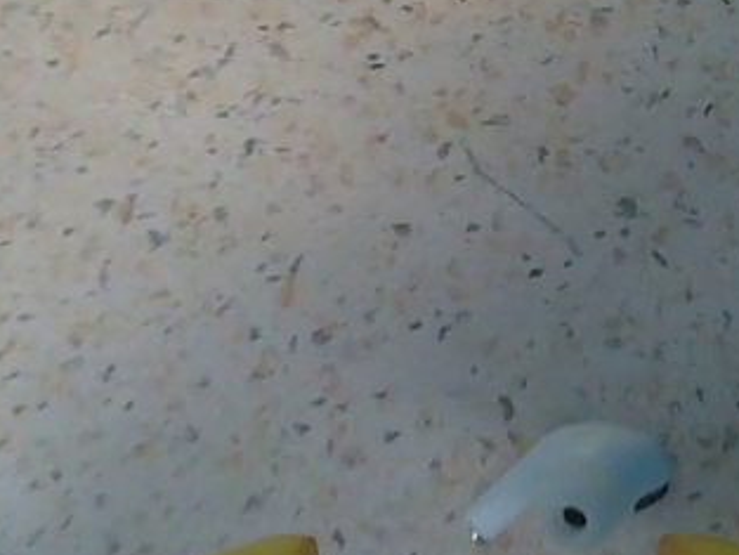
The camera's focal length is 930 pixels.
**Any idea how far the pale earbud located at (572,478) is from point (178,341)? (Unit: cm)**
~7.9 cm.

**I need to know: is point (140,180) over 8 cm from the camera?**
Yep.

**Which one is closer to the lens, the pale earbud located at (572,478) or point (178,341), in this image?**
The pale earbud located at (572,478).

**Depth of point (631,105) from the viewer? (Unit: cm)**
~14.9 cm.

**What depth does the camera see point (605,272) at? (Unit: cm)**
~14.6 cm.

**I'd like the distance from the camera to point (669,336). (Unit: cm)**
~14.0 cm.

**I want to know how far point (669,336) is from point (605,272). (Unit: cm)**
~1.4 cm.

